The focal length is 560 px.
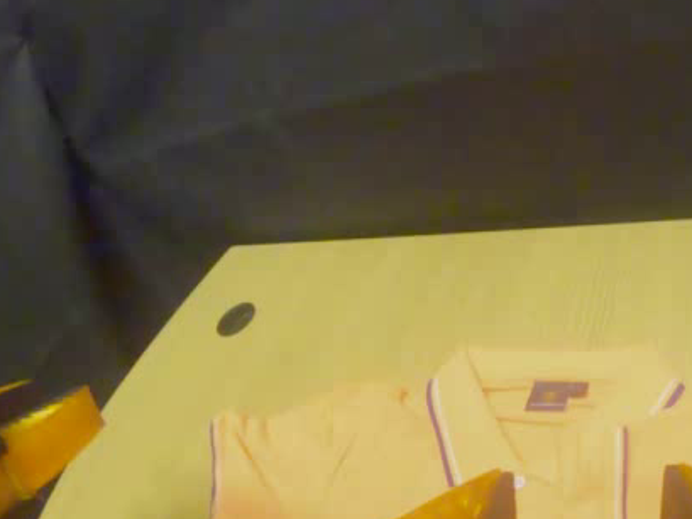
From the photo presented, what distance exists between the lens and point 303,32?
1.698 ft

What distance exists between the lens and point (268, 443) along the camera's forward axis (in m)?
0.450

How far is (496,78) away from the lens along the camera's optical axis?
0.444 meters

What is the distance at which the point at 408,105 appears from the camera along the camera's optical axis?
51.1 centimetres

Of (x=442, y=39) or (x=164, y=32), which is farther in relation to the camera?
(x=164, y=32)

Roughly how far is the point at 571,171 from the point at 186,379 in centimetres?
48.3

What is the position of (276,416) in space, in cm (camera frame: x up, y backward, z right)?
(-15.5, -47.3, -7.2)

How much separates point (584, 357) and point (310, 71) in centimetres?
41.4

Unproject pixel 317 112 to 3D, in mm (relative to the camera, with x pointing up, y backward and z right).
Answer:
(176, -576, -40)

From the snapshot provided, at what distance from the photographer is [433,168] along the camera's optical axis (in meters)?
0.548

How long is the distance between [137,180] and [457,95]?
0.632 metres

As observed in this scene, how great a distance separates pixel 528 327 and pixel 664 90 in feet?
0.834

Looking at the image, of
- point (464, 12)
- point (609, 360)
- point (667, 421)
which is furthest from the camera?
point (464, 12)

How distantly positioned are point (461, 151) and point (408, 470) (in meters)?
0.338

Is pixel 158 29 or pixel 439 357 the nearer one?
pixel 439 357

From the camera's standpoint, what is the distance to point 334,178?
0.632 meters

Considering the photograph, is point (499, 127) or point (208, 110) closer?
point (499, 127)

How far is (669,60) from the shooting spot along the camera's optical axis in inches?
13.76

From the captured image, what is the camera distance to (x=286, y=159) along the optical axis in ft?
2.139

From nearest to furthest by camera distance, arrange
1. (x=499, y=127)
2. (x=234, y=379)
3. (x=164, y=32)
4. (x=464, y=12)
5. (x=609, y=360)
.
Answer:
(x=609, y=360) → (x=464, y=12) → (x=499, y=127) → (x=234, y=379) → (x=164, y=32)

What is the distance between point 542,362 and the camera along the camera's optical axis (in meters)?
0.380

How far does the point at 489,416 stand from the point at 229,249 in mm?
604

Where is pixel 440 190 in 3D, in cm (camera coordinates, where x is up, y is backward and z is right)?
(8.2, -56.3, 9.8)
